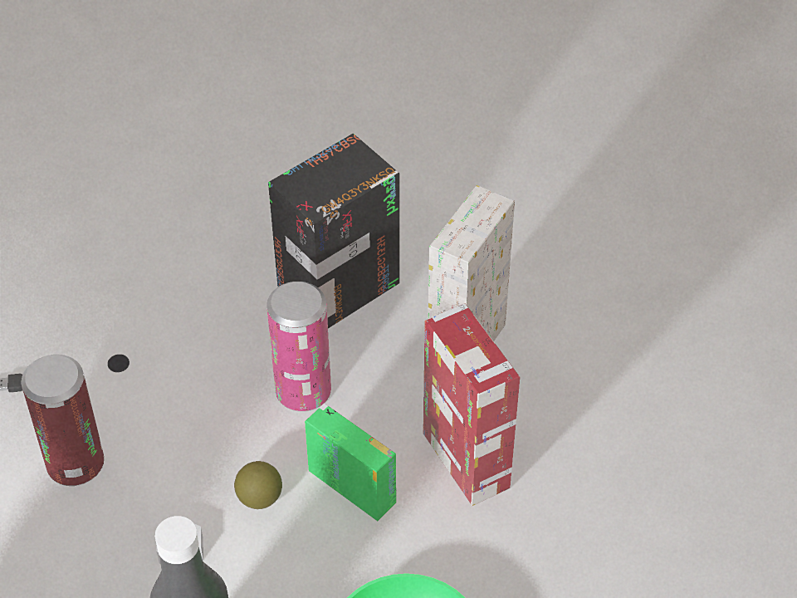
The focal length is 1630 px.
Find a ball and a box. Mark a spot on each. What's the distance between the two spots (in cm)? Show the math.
Ball: pixel (258, 485), depth: about 143.7 cm
Box: pixel (351, 462), depth: about 141.9 cm
Offset across the image: about 8.5 cm
Depth offset = 143.7 - 141.9 = 1.8 cm
Straight-line distance = sqrt(offset across the image^2 + depth offset^2) = sqrt(8.5^2 + 1.8^2) = 8.7 cm
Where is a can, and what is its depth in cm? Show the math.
Location: (300, 345)
Edge pixels: (270, 349), (328, 343)
Apparent span = sqrt((328 - 270)^2 + (349 - 343)^2) = 58 px
Actual span: about 5.2 cm
Distance = focal length * actual span / apparent span = 1630 * 5.2 / 58 = 146.1 cm
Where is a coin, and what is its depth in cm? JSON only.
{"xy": [118, 363], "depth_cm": 157.1}
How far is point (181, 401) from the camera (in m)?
1.544
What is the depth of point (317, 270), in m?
1.524
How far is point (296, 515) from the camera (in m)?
1.463
